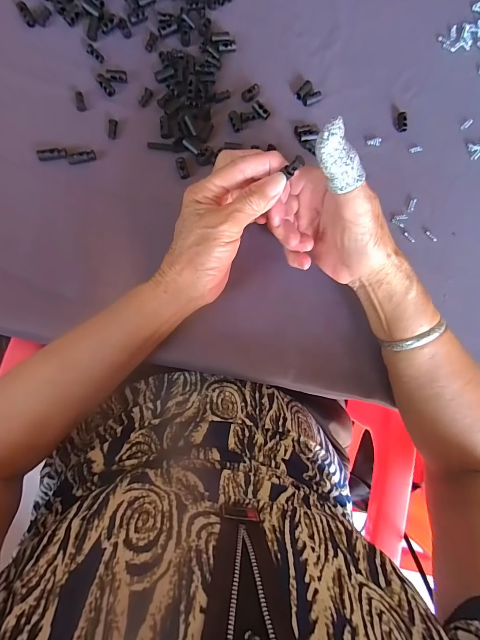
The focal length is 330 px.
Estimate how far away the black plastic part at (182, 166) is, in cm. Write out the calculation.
Edge pixels: (179, 156), (185, 179)
True size ≈ 2.3 cm
Size in the image = sqrt((185 - 179)^2 + (179 - 156)^2) = 24 px
Distance from the camera = focal length * true size / size in the image = 330 * 2.3 / 24 = 31.6 cm
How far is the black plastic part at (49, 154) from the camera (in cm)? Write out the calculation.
Edge pixels: (37, 156), (67, 152)
True size ≈ 2.8 cm
Size in the image = sqrt((67 - 37)^2 + (156 - 152)^2) = 30 px
Distance from the camera = focal length * true size / size in the image = 330 * 2.8 / 30 = 30.8 cm
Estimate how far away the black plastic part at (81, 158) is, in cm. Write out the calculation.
Edge pixels: (66, 160), (96, 155)
True size ≈ 2.7 cm
Size in the image = sqrt((96 - 66)^2 + (160 - 155)^2) = 30 px
Distance from the camera = focal length * true size / size in the image = 330 * 2.7 / 30 = 29.7 cm
